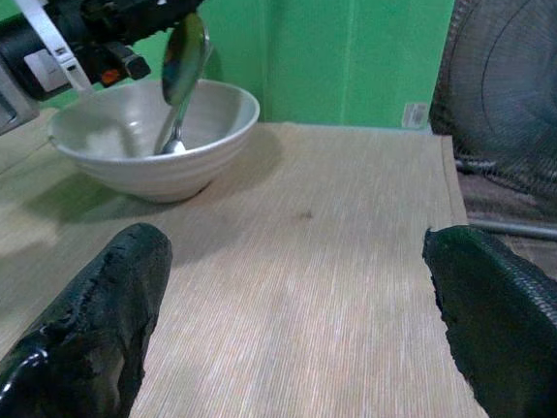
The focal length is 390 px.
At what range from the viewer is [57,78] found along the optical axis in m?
0.222

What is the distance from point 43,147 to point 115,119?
0.118 metres

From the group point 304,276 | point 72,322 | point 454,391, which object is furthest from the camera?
point 304,276

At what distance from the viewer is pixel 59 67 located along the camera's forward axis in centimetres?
21.7

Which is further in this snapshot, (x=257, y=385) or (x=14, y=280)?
(x=14, y=280)

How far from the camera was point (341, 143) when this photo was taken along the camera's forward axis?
389mm

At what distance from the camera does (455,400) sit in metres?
0.184

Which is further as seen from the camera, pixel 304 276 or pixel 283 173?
pixel 283 173

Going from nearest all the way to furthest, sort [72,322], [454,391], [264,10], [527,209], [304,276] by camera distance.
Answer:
[72,322] → [454,391] → [304,276] → [264,10] → [527,209]

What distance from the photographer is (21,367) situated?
53 millimetres

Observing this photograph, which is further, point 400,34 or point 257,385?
point 400,34

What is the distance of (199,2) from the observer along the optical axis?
0.253 meters

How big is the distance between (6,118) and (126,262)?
19.9 centimetres

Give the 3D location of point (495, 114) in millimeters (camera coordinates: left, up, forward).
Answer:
(-344, 149, 634)

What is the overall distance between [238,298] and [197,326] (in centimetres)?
2.9

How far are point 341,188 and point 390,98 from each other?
0.437 feet

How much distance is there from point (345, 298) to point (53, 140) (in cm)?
21.8

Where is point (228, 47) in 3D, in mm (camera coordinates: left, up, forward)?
(51, 163, 397)

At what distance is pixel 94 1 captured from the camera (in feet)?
0.731

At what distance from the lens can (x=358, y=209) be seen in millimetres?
304

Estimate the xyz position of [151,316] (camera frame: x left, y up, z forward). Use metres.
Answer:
(0.028, -0.024, 0.087)

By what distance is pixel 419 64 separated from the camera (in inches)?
14.75

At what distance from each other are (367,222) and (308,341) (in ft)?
0.365
